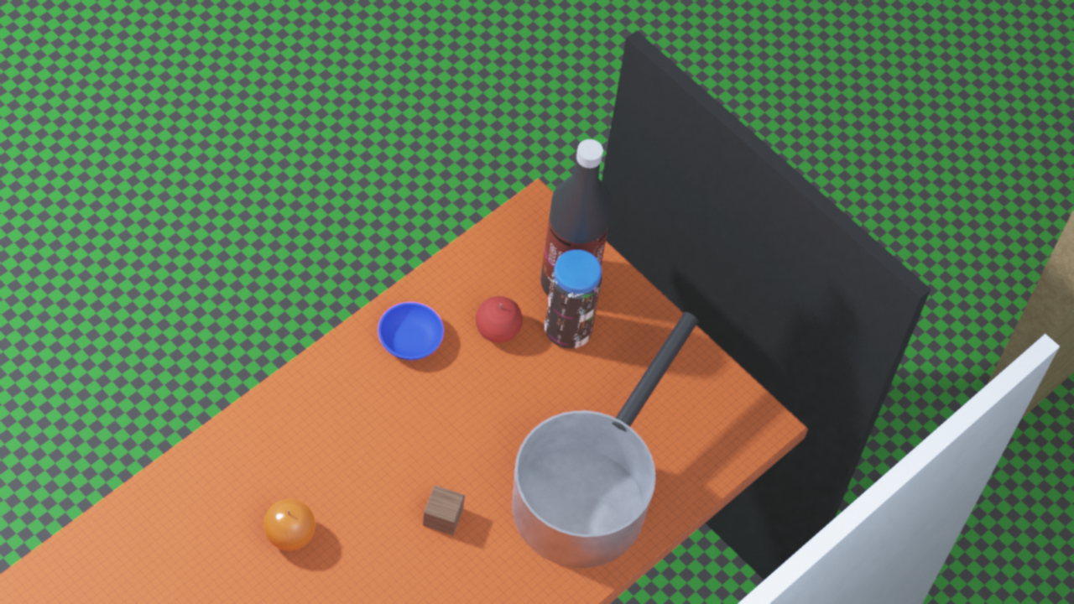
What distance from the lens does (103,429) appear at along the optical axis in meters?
3.742

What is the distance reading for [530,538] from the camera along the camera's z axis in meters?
2.811

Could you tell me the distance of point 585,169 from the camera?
2.786 m

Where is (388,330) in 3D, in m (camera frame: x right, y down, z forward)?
(-0.191, 0.037, 2.964)

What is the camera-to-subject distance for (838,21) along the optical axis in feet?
14.065

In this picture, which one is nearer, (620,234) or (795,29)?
(620,234)

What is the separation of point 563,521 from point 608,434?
12.0 cm

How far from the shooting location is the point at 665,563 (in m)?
3.691

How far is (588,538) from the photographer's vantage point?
274.2cm

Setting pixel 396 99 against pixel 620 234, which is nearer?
pixel 620 234

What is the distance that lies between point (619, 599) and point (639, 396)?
2.930 feet

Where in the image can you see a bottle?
[578, 212]

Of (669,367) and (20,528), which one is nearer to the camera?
(669,367)

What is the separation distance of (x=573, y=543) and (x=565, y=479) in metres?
0.137

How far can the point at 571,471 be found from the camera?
2.884 m

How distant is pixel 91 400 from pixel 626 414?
1.260 meters

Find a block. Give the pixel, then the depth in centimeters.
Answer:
(443, 510), 280.3 centimeters

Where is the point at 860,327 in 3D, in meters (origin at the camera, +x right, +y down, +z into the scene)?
(0.421, 0.033, 3.004)

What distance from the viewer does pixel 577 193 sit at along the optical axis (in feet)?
9.273
